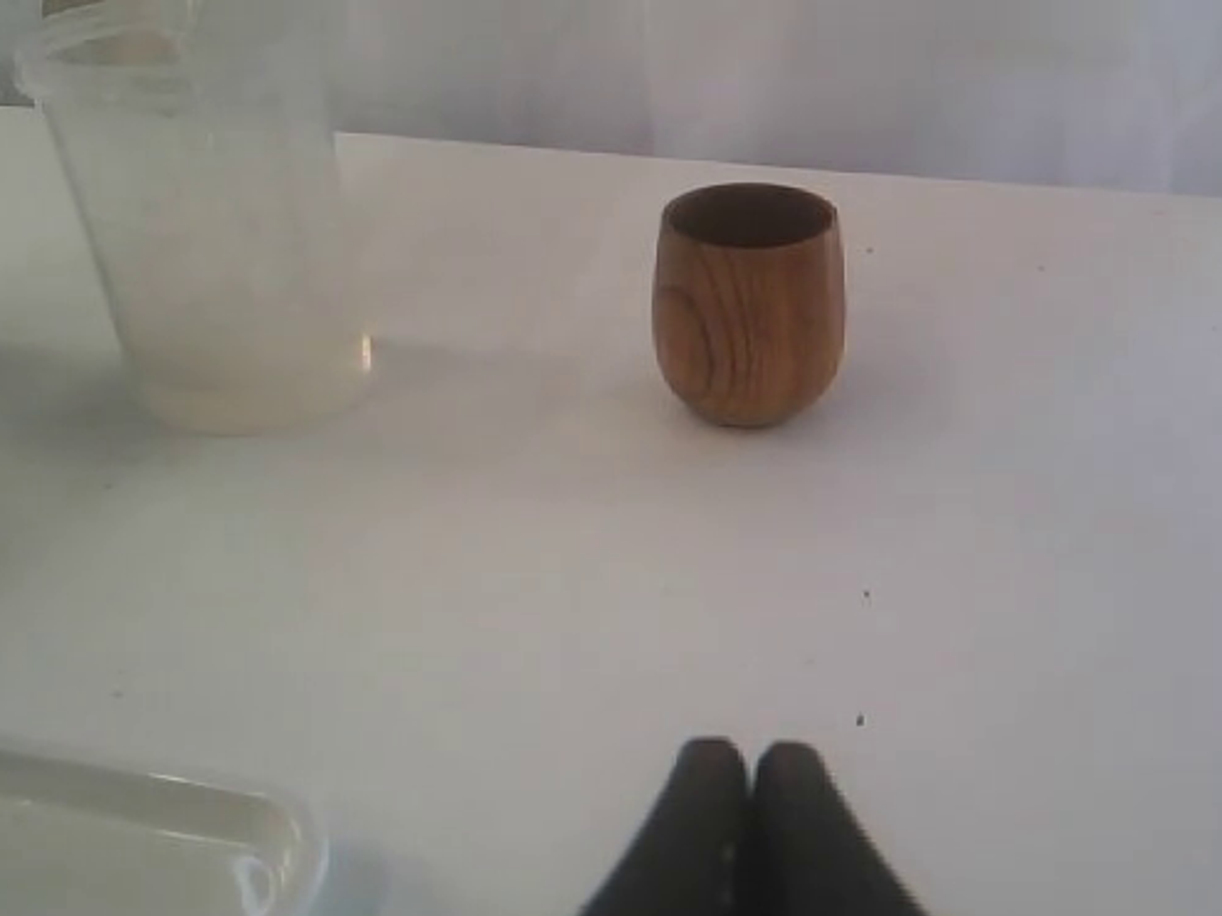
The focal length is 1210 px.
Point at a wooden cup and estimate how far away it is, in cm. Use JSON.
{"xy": [751, 302], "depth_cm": 46.9}
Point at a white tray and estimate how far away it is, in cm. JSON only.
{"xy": [127, 907], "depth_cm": 31.4}
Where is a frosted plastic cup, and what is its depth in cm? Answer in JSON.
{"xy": [191, 129], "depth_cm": 43.9}
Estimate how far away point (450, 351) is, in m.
0.56
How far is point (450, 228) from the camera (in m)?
0.68
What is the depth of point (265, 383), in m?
0.50
